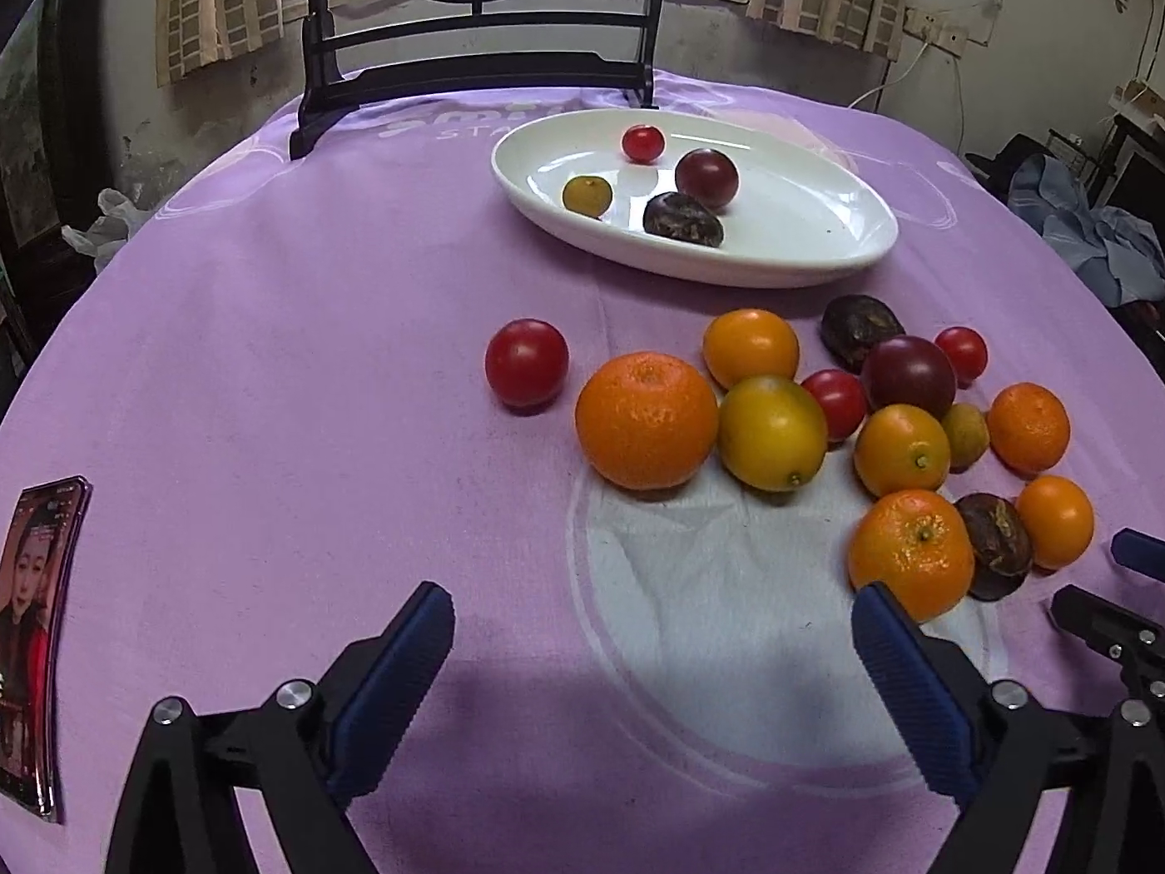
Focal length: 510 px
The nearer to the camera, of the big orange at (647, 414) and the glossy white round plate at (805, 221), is the big orange.
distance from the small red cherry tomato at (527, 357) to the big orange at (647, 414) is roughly two inches
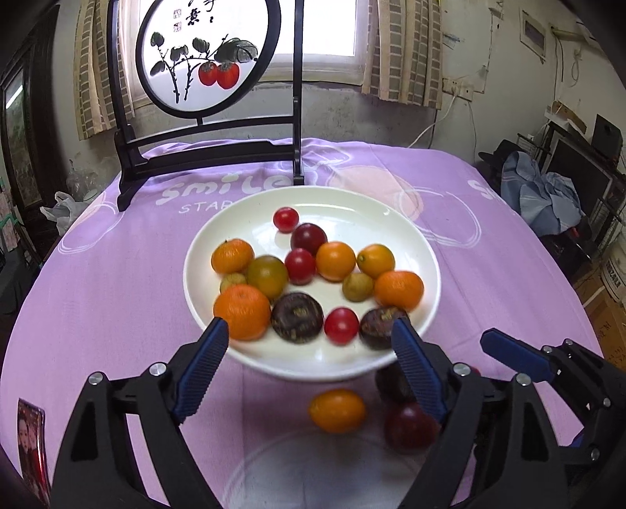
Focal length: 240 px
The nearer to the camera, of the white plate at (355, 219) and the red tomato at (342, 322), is the red tomato.
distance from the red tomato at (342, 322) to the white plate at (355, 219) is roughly six inches
